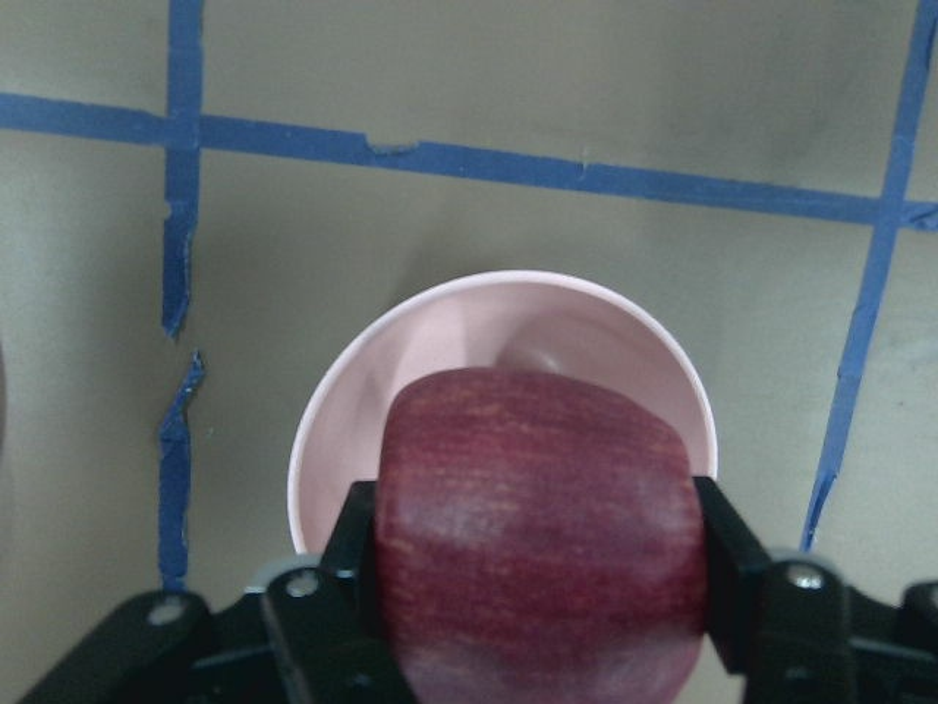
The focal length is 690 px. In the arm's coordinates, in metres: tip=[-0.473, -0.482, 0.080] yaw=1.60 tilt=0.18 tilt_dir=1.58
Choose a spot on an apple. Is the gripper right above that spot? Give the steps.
Apple: at (543, 556)
Spot straight below the gripper: (530, 515)
Gap right in the picture ≈ -0.006 m
Gap up in the picture ≈ 0.009 m (as if seen from straight overhead; perspective puts the point's pixel below the landing spot)
Picture right, in the arm's axes = (cos(yaw), sin(yaw)) = (cos(1.60), sin(1.60)) = (-0.029, 1.000)
Picture up, in the arm's axes = (-sin(yaw), cos(yaw)) = (-1.000, -0.029)
Move = gap right * picture right + gap up * picture up = -0.006 * (-0.029, 1.000) + 0.009 * (-1.000, -0.029) = (-0.009, -0.006) m
Target = tip + move = (-0.473, -0.482) + (-0.009, -0.006) = (-0.482, -0.488) m
Length of the move = sqrt((-0.009)^2 + (-0.006)^2) = 0.011 m
Lined up (within 0.02 m)? 0.011 < 0.02, so yes
